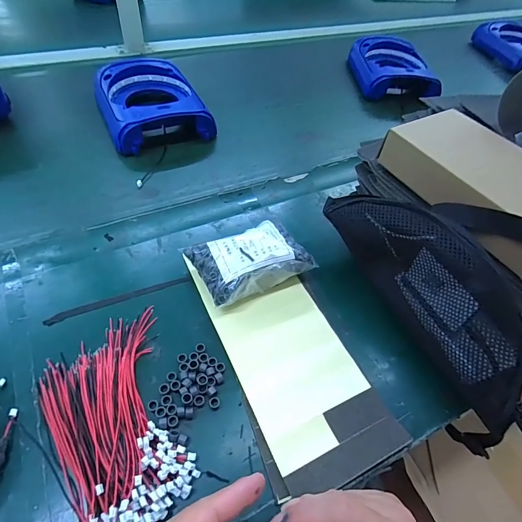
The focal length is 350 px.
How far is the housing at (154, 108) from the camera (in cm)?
62.7
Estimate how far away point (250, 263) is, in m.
0.390
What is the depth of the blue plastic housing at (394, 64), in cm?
80.2
